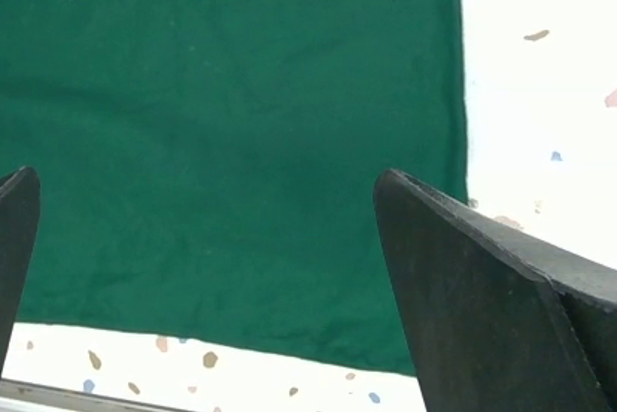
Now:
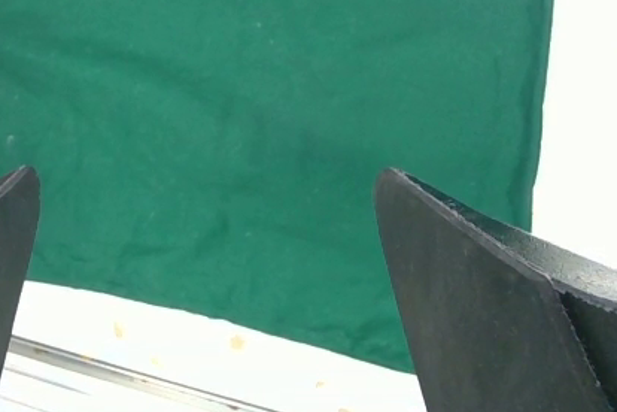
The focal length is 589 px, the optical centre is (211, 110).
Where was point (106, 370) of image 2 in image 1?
[89, 402]
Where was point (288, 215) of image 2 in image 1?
[242, 229]
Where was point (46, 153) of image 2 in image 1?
hidden
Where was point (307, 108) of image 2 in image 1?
[247, 123]
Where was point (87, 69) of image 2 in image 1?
[36, 108]
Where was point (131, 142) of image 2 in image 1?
[86, 174]
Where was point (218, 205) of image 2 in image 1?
[175, 226]
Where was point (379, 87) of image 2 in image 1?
[311, 96]
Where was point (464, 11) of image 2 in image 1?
[381, 15]
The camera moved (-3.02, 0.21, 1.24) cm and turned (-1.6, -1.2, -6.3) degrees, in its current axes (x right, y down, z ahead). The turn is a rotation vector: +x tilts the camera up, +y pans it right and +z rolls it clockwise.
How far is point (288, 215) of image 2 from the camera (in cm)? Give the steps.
Match in image 1: (242, 229)
Lens distortion: small
Without the rotation = (242, 229) rotated by (1.6, 1.2, 6.3) degrees = (242, 215)
Parallax in x = 242 - 288 = -46 px
Pixels from centre = 242 - 211 = 31 px
Depth = (focal length · move right - pixels from centre · move ahead) / parallax = (589 · (-3.02) - 31 · 1.24) / (-46) = (-1778.78 - 38.44) / (-46) = -1817.22 / (-46) = 39.5 cm
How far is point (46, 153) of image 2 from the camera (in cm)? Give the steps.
Match in image 1: hidden, so can't triangulate
Depth ≈ 46.6 cm
